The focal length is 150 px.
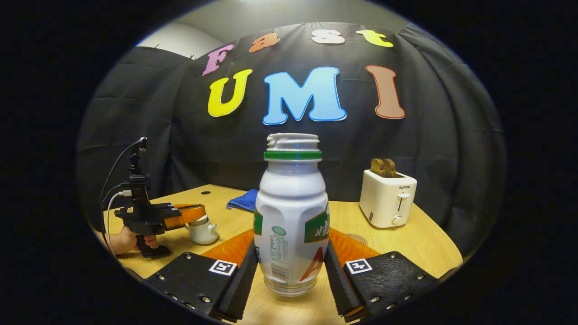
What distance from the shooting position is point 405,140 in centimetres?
44.9

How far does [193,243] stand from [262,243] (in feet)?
1.108

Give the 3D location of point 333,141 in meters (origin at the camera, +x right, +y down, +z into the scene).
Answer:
(0.164, -0.109, 0.534)

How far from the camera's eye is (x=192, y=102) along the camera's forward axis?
756 mm

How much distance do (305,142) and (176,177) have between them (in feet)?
3.513

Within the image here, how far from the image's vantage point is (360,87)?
46.3cm

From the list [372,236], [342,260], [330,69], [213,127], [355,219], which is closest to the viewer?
[342,260]

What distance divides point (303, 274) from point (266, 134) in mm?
600

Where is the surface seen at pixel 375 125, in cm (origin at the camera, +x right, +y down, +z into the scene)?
(33.6, -18.0, 47.7)

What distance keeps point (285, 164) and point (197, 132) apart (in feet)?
3.029

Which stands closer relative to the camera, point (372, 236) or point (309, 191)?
point (309, 191)

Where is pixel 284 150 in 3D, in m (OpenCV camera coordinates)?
(-0.004, -0.009, 0.080)

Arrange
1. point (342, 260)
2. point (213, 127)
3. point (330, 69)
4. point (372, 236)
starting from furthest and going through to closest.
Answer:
point (213, 127) > point (330, 69) > point (372, 236) > point (342, 260)

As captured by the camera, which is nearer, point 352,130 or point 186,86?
point 352,130

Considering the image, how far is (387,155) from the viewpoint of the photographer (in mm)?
483

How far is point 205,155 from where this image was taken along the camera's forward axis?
755 mm

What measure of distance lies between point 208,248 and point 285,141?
359mm

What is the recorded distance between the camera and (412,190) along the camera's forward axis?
10.82 inches

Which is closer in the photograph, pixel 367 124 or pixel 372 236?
pixel 372 236

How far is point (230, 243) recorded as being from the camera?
92mm

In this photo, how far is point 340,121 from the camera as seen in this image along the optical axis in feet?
1.677

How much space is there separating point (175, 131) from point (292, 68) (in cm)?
93.2

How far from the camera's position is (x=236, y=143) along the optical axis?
2.203 ft
